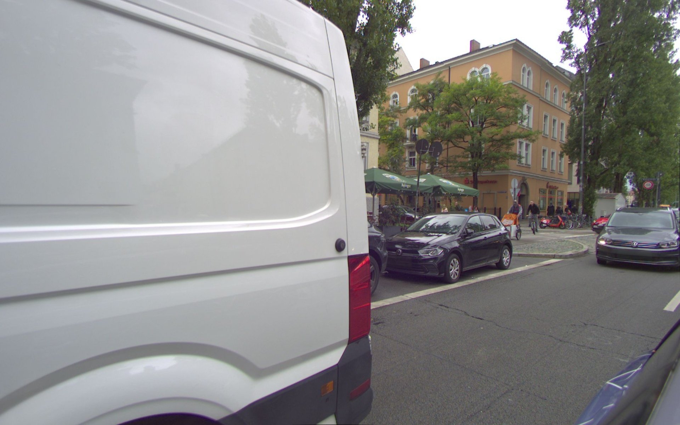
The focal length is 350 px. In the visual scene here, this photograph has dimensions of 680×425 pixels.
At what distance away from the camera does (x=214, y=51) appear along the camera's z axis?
1162mm

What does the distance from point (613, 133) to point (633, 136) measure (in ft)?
9.84

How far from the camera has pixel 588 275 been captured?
8.04 m

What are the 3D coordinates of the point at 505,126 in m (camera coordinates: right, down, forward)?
(16.63, -7.68, 34.35)

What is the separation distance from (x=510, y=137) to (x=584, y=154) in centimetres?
638

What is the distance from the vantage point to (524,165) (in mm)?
35860

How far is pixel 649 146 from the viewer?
110 feet

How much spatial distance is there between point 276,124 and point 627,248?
1118 centimetres

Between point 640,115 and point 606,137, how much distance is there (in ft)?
12.6

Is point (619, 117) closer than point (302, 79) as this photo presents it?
No

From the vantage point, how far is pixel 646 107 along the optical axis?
27.1 metres

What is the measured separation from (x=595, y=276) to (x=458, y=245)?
3.53 meters

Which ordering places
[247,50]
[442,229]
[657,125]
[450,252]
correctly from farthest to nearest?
[657,125] → [442,229] → [450,252] → [247,50]

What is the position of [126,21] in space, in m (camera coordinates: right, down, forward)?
(-0.63, -0.54, 1.05)

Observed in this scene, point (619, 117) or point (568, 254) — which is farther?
point (619, 117)

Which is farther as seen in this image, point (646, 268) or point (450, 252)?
point (646, 268)

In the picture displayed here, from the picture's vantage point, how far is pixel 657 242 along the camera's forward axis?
8900mm

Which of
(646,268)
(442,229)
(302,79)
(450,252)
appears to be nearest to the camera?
(302,79)

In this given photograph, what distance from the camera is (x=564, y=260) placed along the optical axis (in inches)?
405

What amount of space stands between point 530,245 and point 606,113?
947 inches

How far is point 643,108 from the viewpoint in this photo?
26.8 meters

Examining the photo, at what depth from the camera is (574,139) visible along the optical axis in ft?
101

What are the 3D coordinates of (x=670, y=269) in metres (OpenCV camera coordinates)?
(8.53, 1.49, 8.94)
